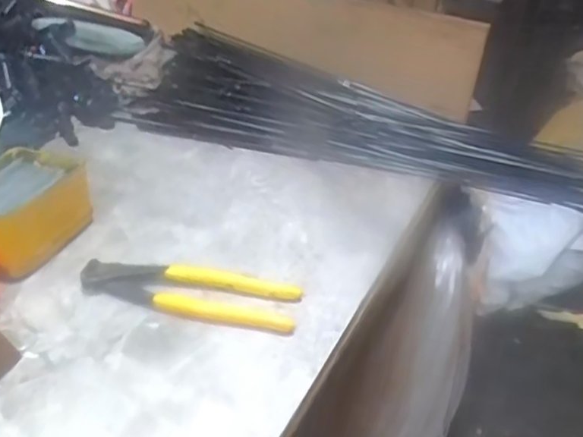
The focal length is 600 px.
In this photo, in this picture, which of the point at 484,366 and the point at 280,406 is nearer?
the point at 280,406

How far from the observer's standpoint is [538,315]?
170.6 cm

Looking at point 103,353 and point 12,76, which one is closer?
point 103,353

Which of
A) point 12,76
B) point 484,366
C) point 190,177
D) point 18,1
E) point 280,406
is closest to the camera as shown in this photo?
point 280,406

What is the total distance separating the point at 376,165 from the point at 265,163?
0.126 m

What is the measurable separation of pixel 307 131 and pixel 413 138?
126mm

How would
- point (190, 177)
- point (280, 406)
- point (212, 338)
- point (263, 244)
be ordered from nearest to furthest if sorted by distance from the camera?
point (280, 406)
point (212, 338)
point (263, 244)
point (190, 177)

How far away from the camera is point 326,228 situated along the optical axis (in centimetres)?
56.5

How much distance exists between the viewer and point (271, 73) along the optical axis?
0.787 metres

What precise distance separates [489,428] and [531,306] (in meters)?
0.491

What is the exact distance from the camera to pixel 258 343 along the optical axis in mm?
427

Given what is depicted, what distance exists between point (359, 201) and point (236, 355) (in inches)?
10.38

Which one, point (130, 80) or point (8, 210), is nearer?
point (8, 210)

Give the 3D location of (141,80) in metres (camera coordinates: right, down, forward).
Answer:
(-0.193, -0.178, 0.772)

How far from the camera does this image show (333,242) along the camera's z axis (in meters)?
0.543

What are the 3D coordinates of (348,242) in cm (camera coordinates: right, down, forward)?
(5.2, 2.2, 55.1)

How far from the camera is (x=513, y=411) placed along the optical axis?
1395mm

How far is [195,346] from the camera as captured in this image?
0.418 metres

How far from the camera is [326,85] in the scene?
772 mm

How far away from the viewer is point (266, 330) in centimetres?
43.3

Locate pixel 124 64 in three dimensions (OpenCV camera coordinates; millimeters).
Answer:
(-223, -205, 801)

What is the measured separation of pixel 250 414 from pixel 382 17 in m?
0.514

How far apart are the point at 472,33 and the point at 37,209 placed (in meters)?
0.510
